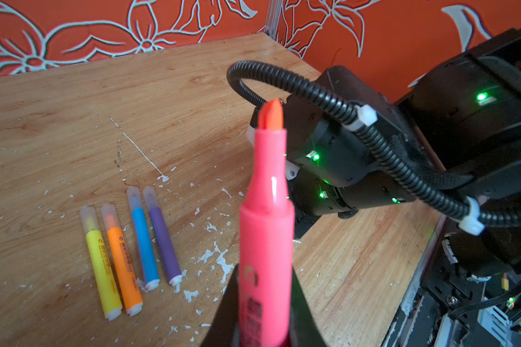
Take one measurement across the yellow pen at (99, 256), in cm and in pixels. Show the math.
Physical size ≈ 13.4 cm
Opposite edges: (86, 206), (115, 318)
Size in pixels = √((115 - 86)² + (318 - 206)²) = 116 px
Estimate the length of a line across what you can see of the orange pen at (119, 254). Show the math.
Physical size ≈ 13.5 cm
Opposite edges: (105, 204), (136, 313)
Size in pixels = √((136 - 105)² + (313 - 204)²) = 113 px
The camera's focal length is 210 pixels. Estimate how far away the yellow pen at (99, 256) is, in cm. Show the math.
Distance from the camera = focal length × physical size / size in pixels = 210 × 13.4 / 116 = 24.3 cm
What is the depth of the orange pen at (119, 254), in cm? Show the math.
Distance from the camera = focal length × physical size / size in pixels = 210 × 13.5 / 113 = 25.1 cm
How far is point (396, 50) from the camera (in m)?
0.553
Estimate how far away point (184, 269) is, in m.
0.260
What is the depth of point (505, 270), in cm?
28.9
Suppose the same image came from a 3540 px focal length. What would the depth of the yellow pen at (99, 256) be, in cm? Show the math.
Distance from the camera = focal length × physical size / size in pixels = 3540 × 13.4 / 116 = 408.9 cm
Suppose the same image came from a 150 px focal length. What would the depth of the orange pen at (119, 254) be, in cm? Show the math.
Distance from the camera = focal length × physical size / size in pixels = 150 × 13.5 / 113 = 17.9 cm
